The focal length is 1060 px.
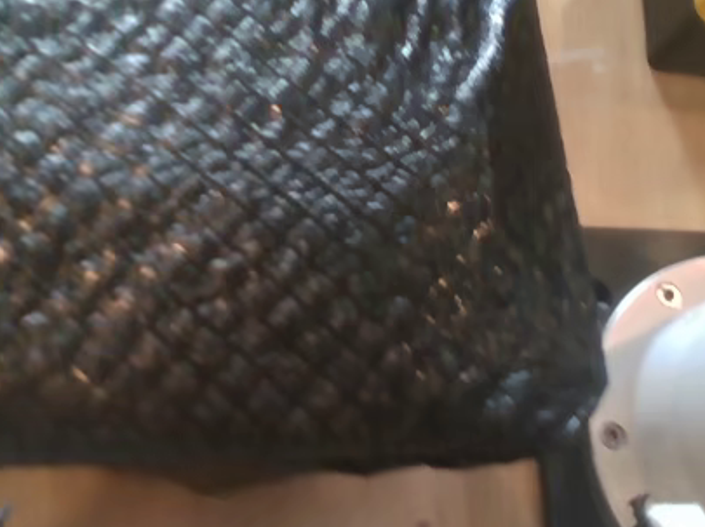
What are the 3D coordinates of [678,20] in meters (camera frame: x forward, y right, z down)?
(0.383, 0.116, -0.087)

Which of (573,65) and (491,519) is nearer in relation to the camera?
(491,519)

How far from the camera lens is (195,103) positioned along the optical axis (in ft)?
0.821

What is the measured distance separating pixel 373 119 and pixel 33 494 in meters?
0.149

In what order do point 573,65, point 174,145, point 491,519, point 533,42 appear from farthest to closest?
point 573,65, point 491,519, point 533,42, point 174,145

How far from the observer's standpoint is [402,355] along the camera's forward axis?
0.242 meters

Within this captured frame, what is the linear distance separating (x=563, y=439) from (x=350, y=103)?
95 mm

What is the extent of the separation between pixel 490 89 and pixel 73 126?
4.17 inches

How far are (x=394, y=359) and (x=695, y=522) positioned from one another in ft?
0.406

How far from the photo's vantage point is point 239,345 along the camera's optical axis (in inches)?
9.18

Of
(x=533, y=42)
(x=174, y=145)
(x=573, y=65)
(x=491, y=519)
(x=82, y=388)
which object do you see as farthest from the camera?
(x=573, y=65)

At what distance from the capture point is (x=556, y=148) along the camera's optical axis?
283 millimetres

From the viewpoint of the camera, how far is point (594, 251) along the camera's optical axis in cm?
37.0

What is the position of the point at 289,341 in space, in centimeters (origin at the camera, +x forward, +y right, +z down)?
(23.6, -1.4, 1.7)

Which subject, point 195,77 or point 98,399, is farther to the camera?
point 195,77

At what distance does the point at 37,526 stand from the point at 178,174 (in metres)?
0.125

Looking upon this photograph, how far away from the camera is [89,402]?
0.733 feet

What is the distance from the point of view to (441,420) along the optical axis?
0.243 metres

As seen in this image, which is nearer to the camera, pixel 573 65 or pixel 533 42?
pixel 533 42

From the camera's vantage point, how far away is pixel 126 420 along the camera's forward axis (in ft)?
0.739

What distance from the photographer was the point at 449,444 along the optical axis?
245 mm

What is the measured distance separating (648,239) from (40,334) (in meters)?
0.231

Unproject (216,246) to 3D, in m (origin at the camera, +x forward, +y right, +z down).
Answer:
(0.237, -0.030, -0.004)
